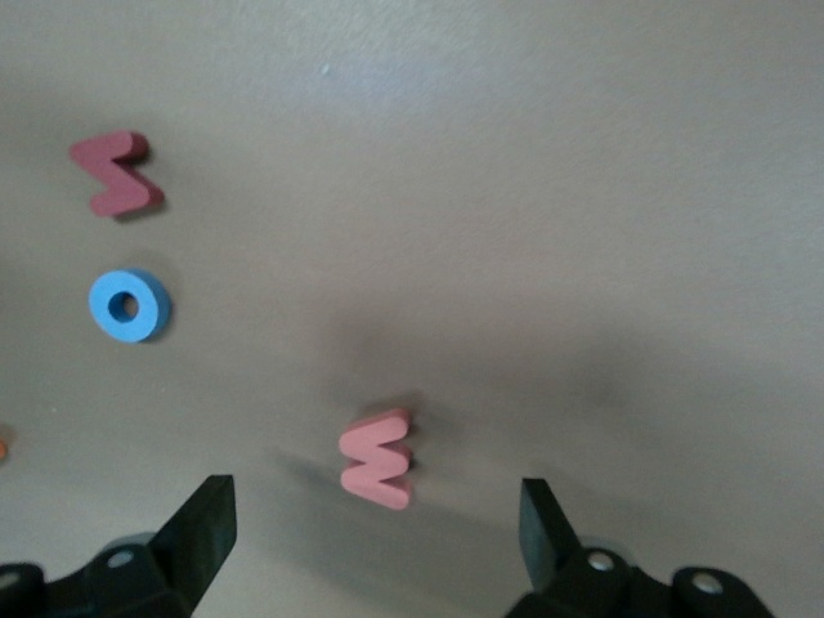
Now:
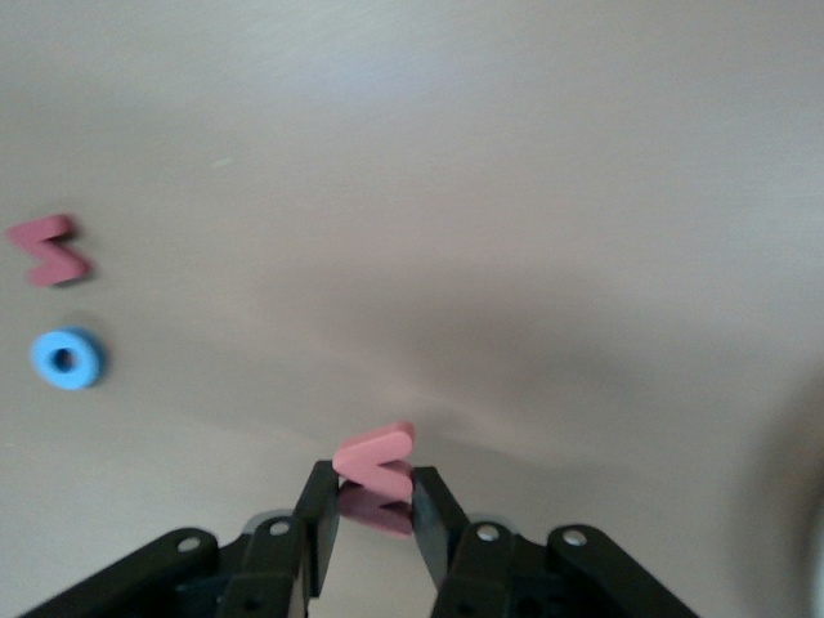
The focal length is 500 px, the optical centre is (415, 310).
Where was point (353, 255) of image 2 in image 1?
[473, 188]
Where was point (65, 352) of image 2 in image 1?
[127, 296]
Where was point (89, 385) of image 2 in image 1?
[148, 340]
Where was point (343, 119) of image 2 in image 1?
[473, 21]
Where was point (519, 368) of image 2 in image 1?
[664, 332]
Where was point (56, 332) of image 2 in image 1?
[120, 272]
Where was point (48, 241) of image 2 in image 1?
[118, 162]
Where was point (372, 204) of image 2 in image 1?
[501, 125]
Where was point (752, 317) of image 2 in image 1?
out of view
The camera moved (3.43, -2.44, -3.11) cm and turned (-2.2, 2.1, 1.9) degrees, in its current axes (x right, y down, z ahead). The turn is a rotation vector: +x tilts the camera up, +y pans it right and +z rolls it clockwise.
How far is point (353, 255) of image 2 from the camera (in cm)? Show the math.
Match in image 1: (473, 188)
Lens distortion: small
With the camera's turn undone = (473, 188) rotated by (2.2, -2.1, -1.9) degrees = (451, 166)
Parallax in x = 451 - 353 = 98 px
Pixels from centre = 451 - 415 = 36 px
Depth = (focal length * move right - pixels from centre * move ahead) / parallax = (500 * 3.43 - 36 * (-3.11)) / 98 = (1715 - (-111.96)) / 98 = 1826.96 / 98 = 18.6 cm
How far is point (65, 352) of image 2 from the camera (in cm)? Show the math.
Match in image 1: (127, 296)
Lens distortion: small
With the camera's turn undone = (127, 296) rotated by (2.2, -2.1, -1.9) degrees = (101, 286)
Parallax in y = 286 - 352 = -66 px
Pixels from centre = 286 - 310 = -24 px
Depth = (focal length * move down - pixels from centre * move ahead) / parallax = (500 * (-2.44) - (-24) * (-3.11)) / (-66) = (-1220 - 74.64) / (-66) = -1294.64 / (-66) = 19.6 cm
